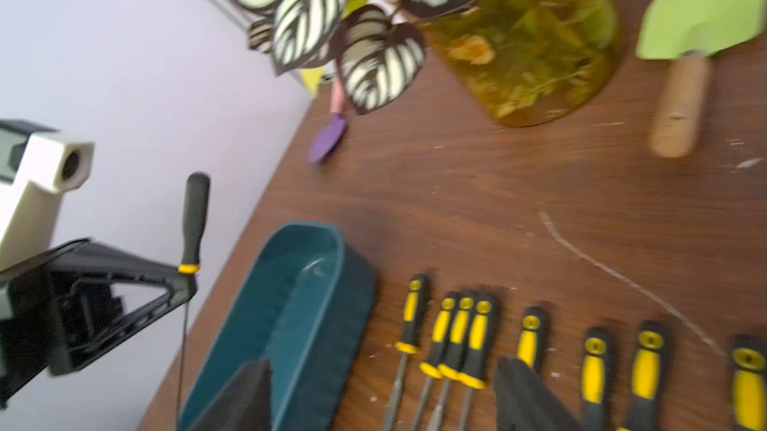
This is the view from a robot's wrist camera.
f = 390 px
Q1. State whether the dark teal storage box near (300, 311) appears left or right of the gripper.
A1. Aligning the TCP with the dark teal storage box near (300, 311) requires a shift to the left.

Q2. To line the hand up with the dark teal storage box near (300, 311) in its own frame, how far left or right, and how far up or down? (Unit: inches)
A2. In the end effector's frame, pointing the fingers straight at the dark teal storage box near (300, 311) calls for a shift of 3.2 in to the left and 10.7 in down.

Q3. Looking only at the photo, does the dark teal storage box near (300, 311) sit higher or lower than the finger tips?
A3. The dark teal storage box near (300, 311) is higher in the photo.

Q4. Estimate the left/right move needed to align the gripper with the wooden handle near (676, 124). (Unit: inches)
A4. Seen from the wrist camera, the wooden handle near (676, 124) is offset from the fingertips by 7.8 in to the right.

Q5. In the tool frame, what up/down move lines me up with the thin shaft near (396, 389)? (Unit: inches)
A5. For the arm to point straight at the thin shaft near (396, 389), its up/down shift in the gripper frame is 8.5 in down.

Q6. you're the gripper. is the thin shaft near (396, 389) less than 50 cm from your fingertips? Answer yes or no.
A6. Yes

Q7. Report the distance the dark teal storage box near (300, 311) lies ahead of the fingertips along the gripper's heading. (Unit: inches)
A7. For the fingertips to be even with the dark teal storage box near (300, 311), the arm must advance 11.2 in.

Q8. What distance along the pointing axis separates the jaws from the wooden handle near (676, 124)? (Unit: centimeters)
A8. The along-axis distance from the fingertips to the wooden handle near (676, 124) works out to 17.5 cm.

